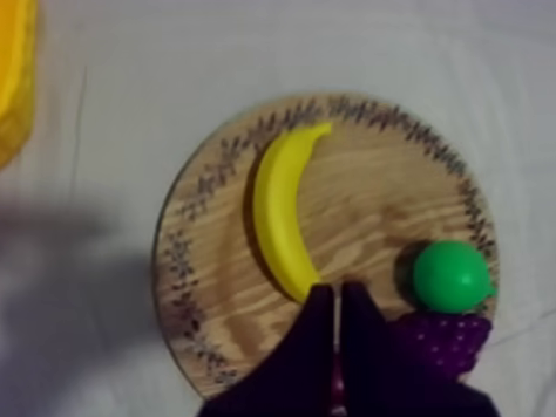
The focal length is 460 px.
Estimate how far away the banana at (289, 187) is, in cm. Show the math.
True span ≈ 12.6 cm
Endpoints: (282, 286), (294, 130)
Apparent span = √((294 − 282)² + (286 − 130)²) = 156 px
Distance = focal length × true span ÷ apparent span = 460 × 12.6 ÷ 156 = 37.2 cm
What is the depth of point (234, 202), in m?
0.37
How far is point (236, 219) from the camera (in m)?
0.37
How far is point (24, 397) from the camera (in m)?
0.29
